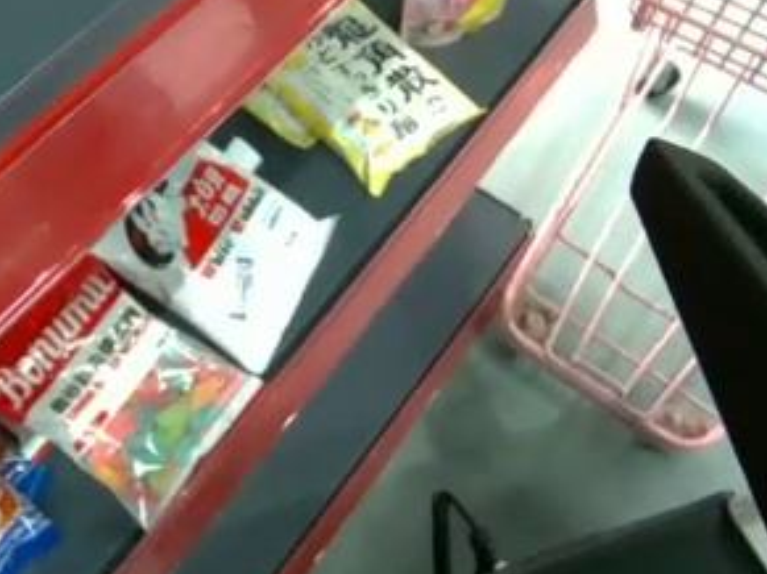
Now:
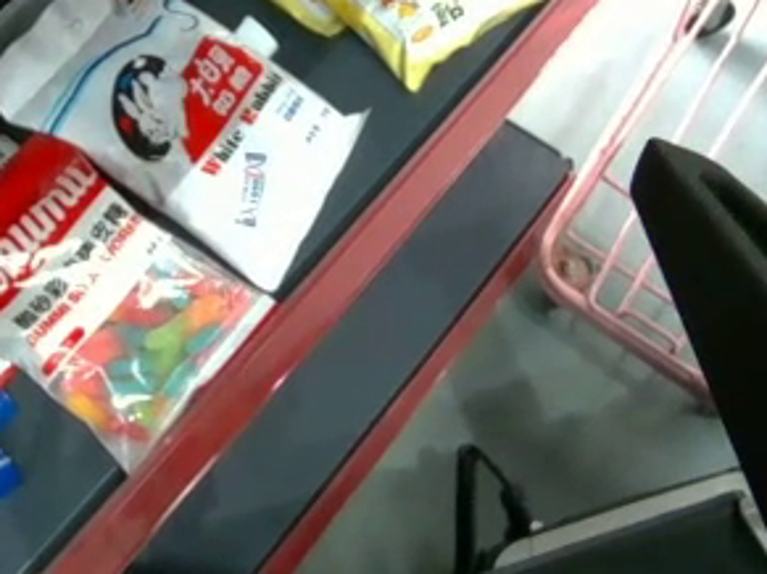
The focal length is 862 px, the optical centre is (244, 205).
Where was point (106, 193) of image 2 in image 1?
[123, 298]
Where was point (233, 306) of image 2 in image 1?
[228, 388]
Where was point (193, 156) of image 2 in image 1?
[193, 262]
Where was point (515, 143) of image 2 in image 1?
[481, 208]
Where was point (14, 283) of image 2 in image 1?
[49, 374]
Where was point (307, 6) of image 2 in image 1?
[285, 121]
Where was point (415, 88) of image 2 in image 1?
[377, 194]
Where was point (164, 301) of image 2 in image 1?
[172, 385]
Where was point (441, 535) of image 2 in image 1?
[420, 573]
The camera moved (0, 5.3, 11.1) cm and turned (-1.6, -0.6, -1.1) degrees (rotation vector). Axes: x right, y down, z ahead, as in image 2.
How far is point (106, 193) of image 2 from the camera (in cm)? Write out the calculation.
Match in image 1: (123, 298)
Lens distortion: small
Corrected for the turn = (123, 298) rotated by (1.6, 0.6, 1.1) degrees = (131, 271)
Disparity in y = 271 - 193 = 78 px
Pixels from centre = 271 - 205 = 66 px
Depth = (focal length · move down - pixels from centre · move ahead) / disparity = (862 · 5.3 - 66 · 11.1) / 78 = (4568.6 - 732.6) / 78 = 3836 / 78 = 49.2 cm
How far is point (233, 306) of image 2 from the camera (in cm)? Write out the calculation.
Match in image 1: (228, 388)
Lens distortion: small
Corrected for the turn = (228, 388) rotated by (1.6, 0.6, 1.1) degrees = (234, 363)
Disparity in y = 363 - 306 = 57 px
Pixels from centre = 363 - 205 = 158 px
Depth = (focal length · move down - pixels from centre · move ahead) / disparity = (862 · 5.3 - 158 · 11.1) / 57 = (4568.6 - 1753.8) / 57 = 2814.8 / 57 = 49.4 cm
